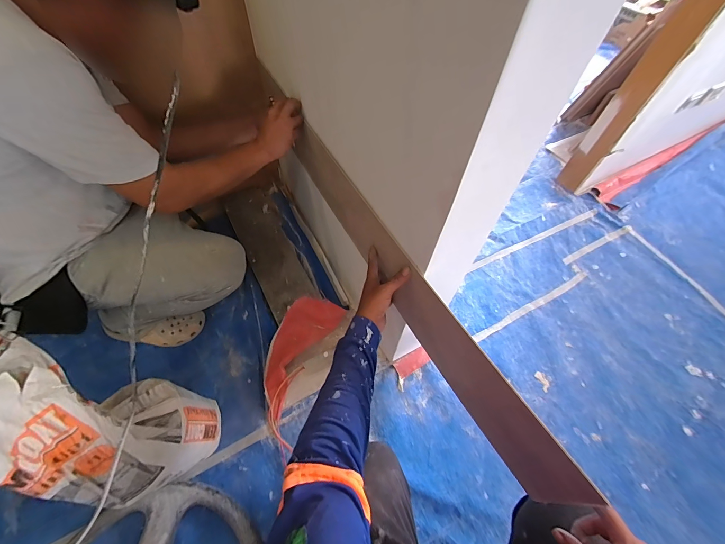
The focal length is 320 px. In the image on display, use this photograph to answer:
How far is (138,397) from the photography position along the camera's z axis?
0.68 metres

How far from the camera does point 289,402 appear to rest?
89.1 centimetres

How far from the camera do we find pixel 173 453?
2.169 feet

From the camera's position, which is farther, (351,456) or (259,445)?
(259,445)

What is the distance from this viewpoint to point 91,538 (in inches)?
27.54

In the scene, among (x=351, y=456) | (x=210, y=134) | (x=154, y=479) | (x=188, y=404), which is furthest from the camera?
(x=210, y=134)

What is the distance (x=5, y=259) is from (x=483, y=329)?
1169mm

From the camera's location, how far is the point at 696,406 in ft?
2.91

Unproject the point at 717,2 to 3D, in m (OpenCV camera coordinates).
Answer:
(0.899, -0.683, 0.803)

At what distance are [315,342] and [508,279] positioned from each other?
0.71m

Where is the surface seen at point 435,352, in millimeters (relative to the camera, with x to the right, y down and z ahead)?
(139, 154, 603)

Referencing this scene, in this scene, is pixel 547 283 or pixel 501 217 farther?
pixel 501 217

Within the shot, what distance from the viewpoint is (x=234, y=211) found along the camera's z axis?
1.21 meters

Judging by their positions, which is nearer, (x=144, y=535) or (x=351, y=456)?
(x=351, y=456)

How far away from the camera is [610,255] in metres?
1.20

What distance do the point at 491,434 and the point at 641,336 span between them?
0.81 metres

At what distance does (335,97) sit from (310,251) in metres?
0.59

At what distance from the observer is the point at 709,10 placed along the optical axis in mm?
829

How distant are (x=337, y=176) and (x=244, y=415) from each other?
26.30 inches

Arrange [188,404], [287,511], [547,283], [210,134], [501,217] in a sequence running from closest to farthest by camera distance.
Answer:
[287,511] → [188,404] → [210,134] → [547,283] → [501,217]

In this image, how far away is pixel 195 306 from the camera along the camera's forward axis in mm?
757

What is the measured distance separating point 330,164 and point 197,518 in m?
0.89

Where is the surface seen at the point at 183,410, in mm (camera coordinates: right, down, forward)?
(-401, 310, 709)
